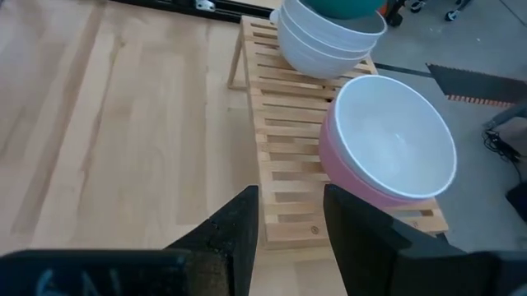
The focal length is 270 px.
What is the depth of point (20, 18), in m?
0.546
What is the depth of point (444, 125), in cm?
30.6
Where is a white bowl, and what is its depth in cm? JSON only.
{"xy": [392, 136], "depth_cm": 33.4}
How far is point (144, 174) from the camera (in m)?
0.447
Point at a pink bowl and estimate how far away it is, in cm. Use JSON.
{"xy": [344, 179], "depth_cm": 27.6}
